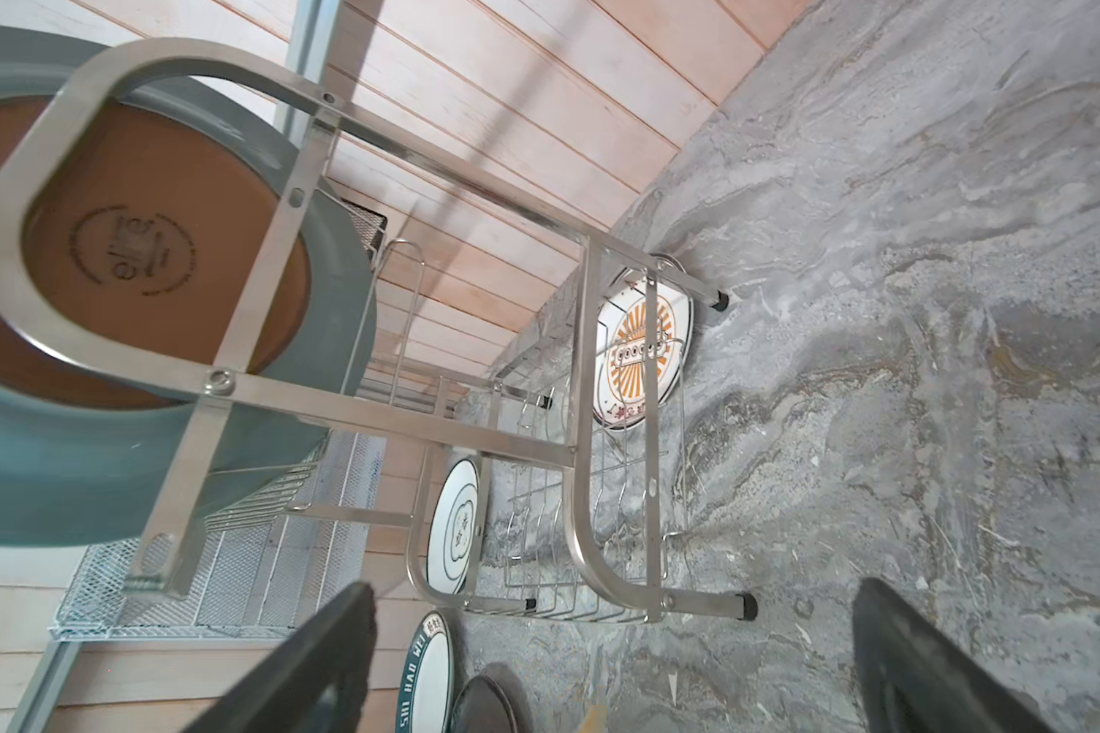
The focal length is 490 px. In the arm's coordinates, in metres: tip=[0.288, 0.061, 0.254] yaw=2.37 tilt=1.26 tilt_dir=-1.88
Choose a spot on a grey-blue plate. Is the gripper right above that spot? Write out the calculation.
Grey-blue plate: at (58, 476)
Where the gripper would land: (1052, 630)
Offset right in the picture ~ -0.183 m
Offset up in the picture ~ 0.048 m
Picture right, in the arm's axes = (cos(yaw), sin(yaw)) = (cos(2.37), sin(2.37)) = (-0.717, 0.697)
Picture up, in the arm's axes = (-sin(yaw), cos(yaw)) = (-0.697, -0.717)
Move = offset right * picture right + offset up * picture up = -0.183 * (-0.717, 0.697) + 0.048 * (-0.697, -0.717) = (0.098, -0.162) m
New position = tip + move = (0.288, 0.061) + (0.098, -0.162) = (0.386, -0.101) m
Length of the move = sqrt(0.098**2 + (-0.162)**2) = 0.189 m
Lined up (within 0.02 m)? 0.189 >= 0.02, so no
